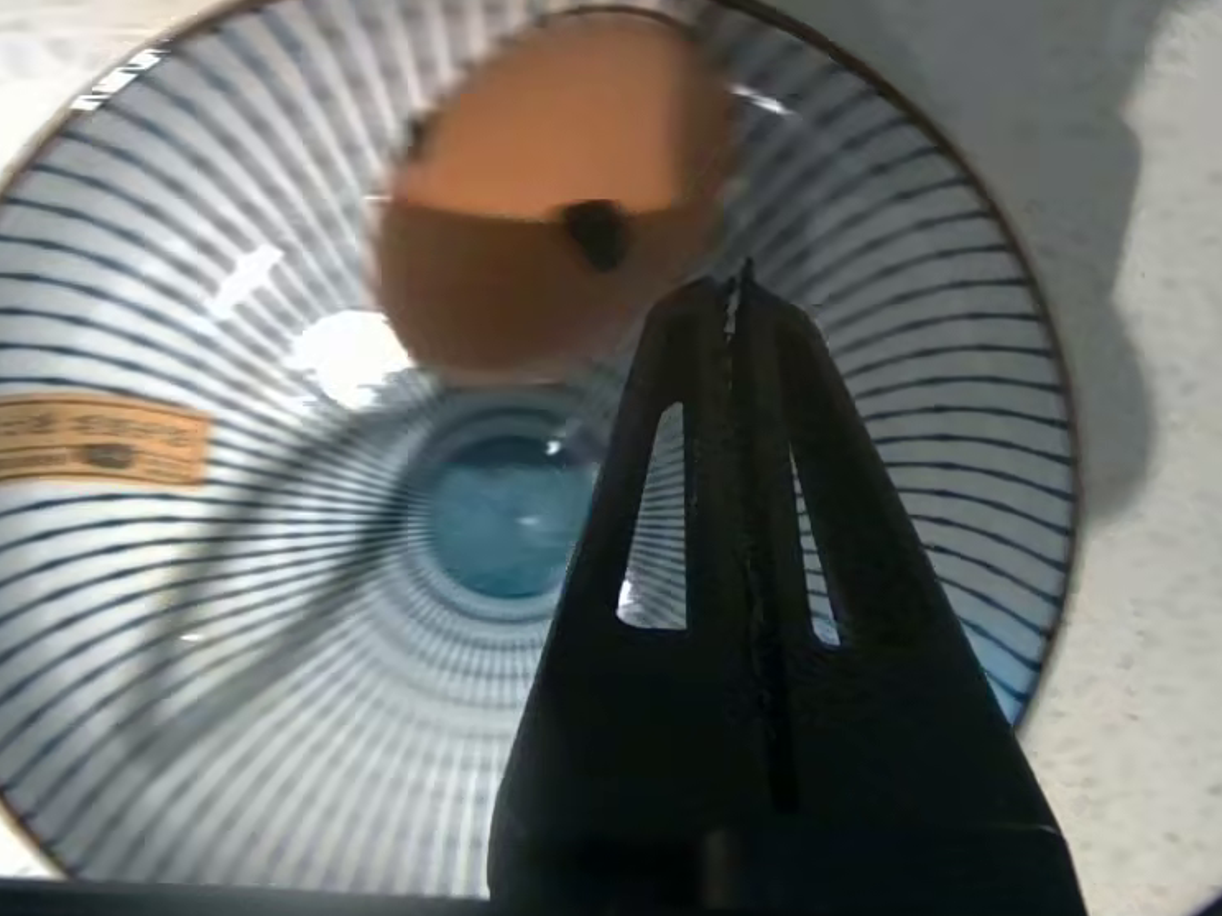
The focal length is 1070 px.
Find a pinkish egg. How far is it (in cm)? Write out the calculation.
Pixel: (553, 191)
Opposite edges: (403, 345), (706, 50)
Apparent span = √((706 - 403)² + (345 - 50)²) = 423 px
Physical span ≈ 6.8 cm
Depth = focal length × physical span / apparent span = 1070 × 6.8 / 423 = 17.2 cm
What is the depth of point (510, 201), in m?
0.163
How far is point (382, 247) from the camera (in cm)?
17.2
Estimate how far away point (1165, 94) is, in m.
0.188
